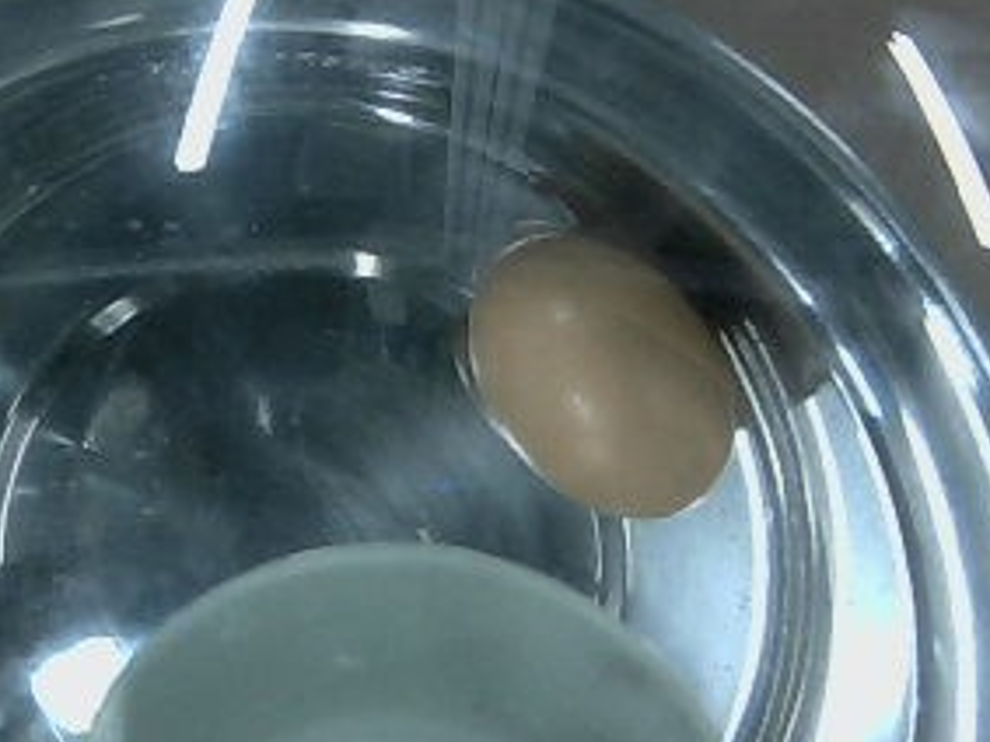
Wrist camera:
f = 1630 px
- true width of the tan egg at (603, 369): 5.5 centimeters
